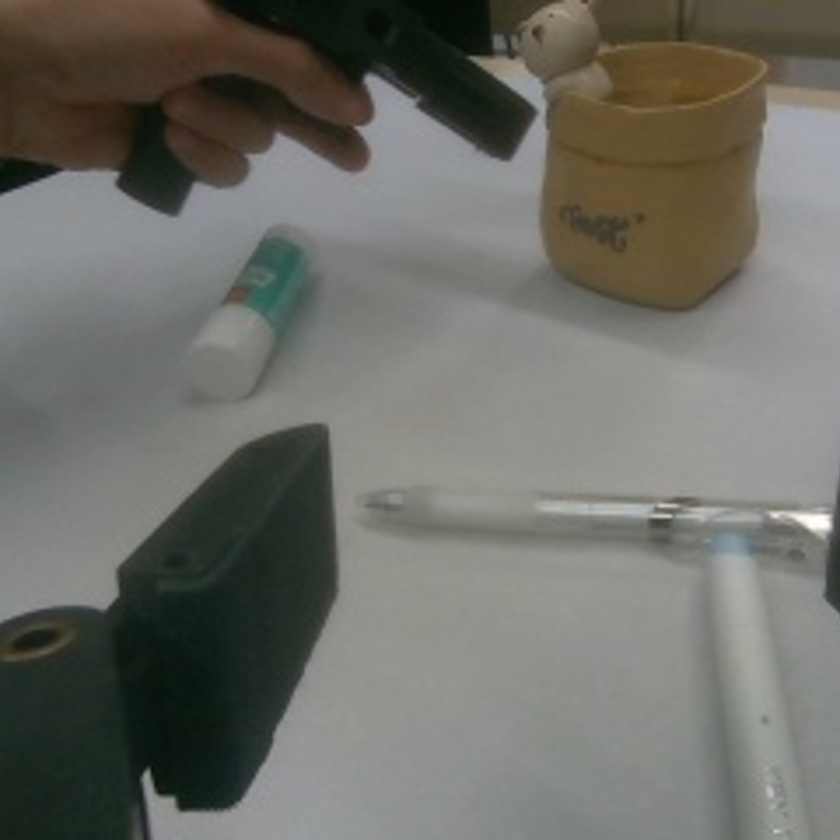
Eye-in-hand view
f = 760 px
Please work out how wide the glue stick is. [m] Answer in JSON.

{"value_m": 0.023}

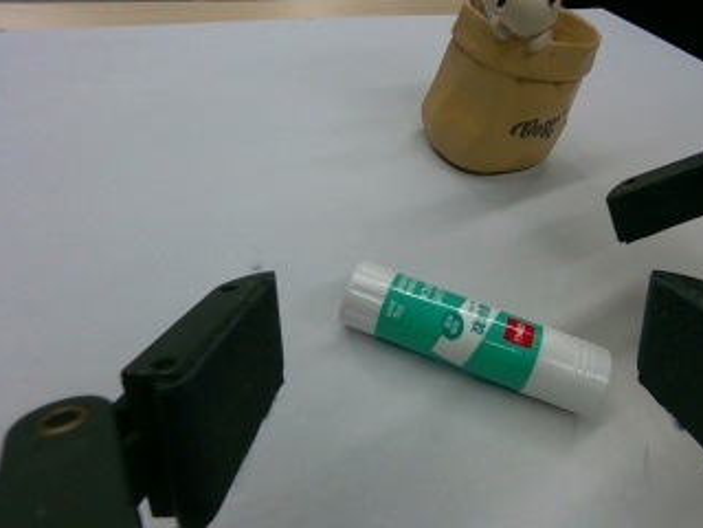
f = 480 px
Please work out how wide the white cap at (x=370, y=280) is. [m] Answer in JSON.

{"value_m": 0.013}

